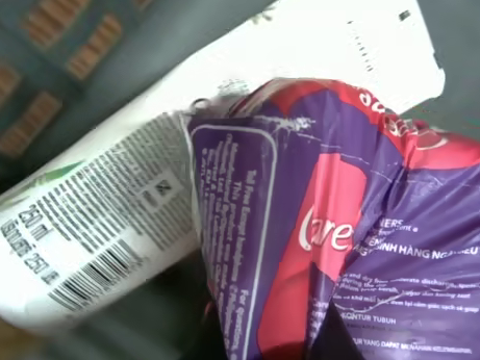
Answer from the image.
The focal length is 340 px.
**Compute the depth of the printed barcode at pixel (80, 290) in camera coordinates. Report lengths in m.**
0.105

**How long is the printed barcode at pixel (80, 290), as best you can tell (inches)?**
1.0

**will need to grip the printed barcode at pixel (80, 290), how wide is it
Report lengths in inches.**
0.4

